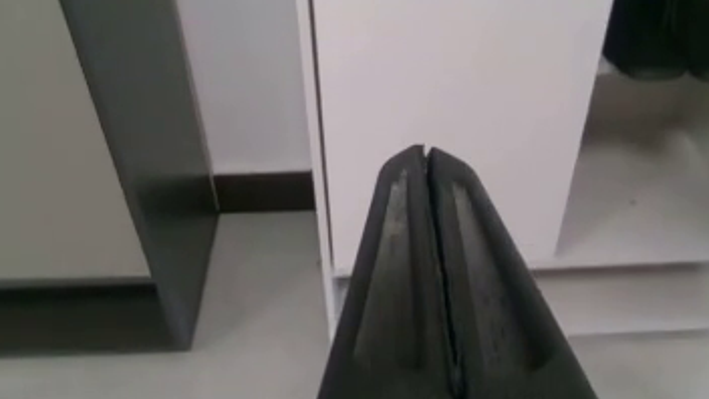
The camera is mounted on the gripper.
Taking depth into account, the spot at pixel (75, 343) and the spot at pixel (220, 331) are one hundred forty-nine millimetres apart.
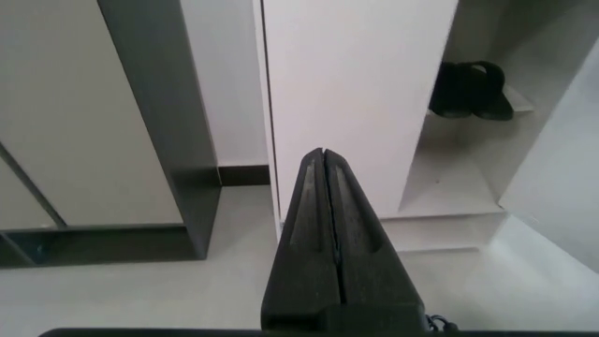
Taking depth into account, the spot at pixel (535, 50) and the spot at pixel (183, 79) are five hundred seventy-one millimetres apart.
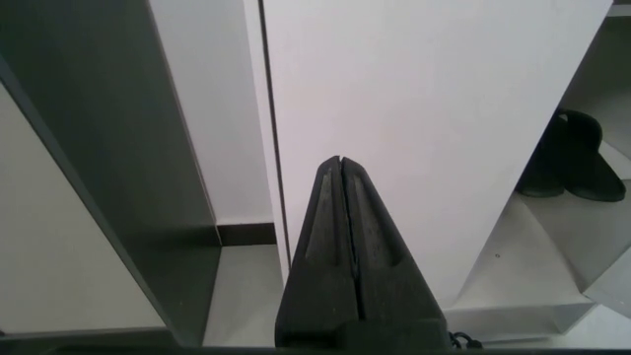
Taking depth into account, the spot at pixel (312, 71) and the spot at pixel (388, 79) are fifty-two millimetres apart.
